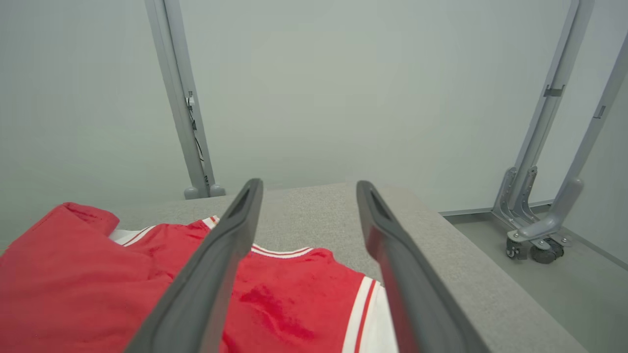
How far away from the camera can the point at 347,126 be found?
66.9cm

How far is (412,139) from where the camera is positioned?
71.8 cm

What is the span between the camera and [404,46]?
0.597m

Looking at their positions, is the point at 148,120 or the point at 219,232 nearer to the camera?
the point at 219,232

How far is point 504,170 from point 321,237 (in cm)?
85.8

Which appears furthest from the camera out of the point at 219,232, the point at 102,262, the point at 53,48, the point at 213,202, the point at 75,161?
the point at 75,161

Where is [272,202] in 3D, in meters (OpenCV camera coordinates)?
(-0.066, 0.045, 0.387)

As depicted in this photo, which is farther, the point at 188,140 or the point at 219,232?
the point at 188,140

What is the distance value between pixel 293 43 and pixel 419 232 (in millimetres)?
491

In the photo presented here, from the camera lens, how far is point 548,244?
2.410 feet

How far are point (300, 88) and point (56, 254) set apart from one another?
532mm

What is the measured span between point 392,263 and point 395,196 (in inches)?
14.03

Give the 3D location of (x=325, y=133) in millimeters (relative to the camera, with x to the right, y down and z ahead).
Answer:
(35, -114, 666)

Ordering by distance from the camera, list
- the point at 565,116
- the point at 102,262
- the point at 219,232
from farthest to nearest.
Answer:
the point at 565,116
the point at 102,262
the point at 219,232

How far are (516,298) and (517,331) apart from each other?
0.136ft

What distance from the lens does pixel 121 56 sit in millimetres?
510

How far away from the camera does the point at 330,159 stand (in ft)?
2.313

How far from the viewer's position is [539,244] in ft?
2.402

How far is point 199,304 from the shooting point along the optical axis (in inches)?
2.28

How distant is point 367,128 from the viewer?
0.680m

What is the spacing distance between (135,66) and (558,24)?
111.2 cm

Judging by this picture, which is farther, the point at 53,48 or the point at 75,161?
the point at 75,161

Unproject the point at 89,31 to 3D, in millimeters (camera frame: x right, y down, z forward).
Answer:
(-474, -304, 480)
